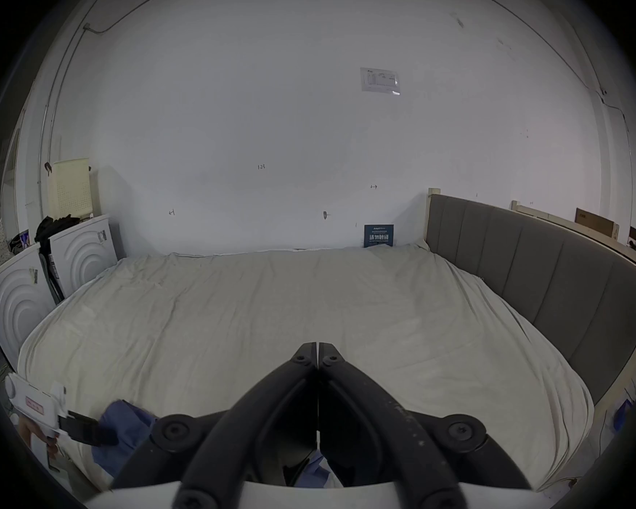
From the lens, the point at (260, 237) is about 116.5 centimetres away.
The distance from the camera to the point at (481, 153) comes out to 97.3 centimetres.
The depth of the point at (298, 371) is 8.0 centimetres.
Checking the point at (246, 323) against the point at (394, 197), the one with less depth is the point at (246, 323).
